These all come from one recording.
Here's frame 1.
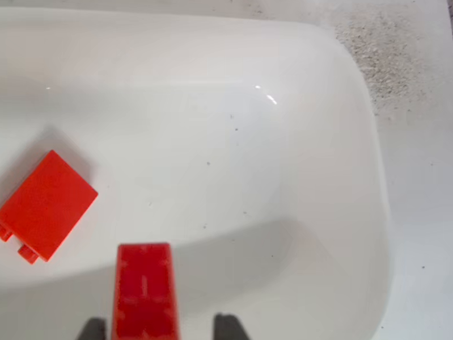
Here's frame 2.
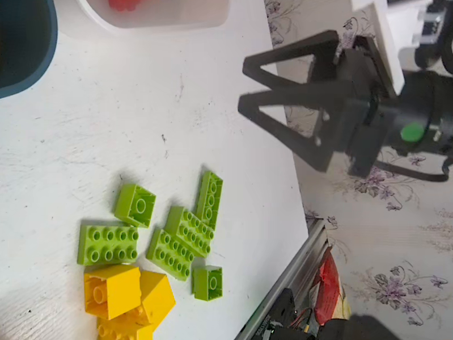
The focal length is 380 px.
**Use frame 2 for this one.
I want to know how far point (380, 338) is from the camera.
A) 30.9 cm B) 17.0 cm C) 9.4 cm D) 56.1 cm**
C) 9.4 cm

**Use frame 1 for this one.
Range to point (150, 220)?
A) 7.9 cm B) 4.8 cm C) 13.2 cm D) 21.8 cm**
D) 21.8 cm

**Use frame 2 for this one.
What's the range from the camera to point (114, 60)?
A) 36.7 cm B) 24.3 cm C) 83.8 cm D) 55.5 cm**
A) 36.7 cm

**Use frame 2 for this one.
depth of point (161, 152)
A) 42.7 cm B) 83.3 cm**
A) 42.7 cm

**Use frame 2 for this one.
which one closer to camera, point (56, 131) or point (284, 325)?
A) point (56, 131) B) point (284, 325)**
A) point (56, 131)

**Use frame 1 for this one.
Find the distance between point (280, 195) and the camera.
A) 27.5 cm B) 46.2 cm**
A) 27.5 cm

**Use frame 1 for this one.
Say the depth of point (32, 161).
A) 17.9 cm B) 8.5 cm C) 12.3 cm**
A) 17.9 cm

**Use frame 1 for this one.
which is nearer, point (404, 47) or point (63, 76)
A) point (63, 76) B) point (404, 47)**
A) point (63, 76)

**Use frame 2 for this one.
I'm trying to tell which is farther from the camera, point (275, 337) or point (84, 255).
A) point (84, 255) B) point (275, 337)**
B) point (275, 337)

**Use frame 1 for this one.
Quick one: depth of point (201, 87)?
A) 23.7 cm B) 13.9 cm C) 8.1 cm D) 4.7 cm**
A) 23.7 cm

